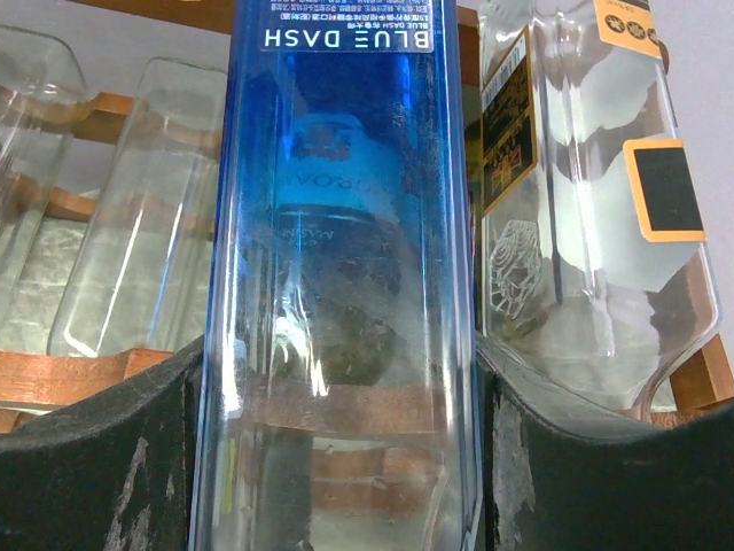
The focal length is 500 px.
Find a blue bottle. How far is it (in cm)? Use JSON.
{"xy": [338, 452], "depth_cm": 9.9}
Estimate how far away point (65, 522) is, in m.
0.06
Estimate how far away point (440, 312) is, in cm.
10.9
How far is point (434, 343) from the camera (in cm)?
10.7
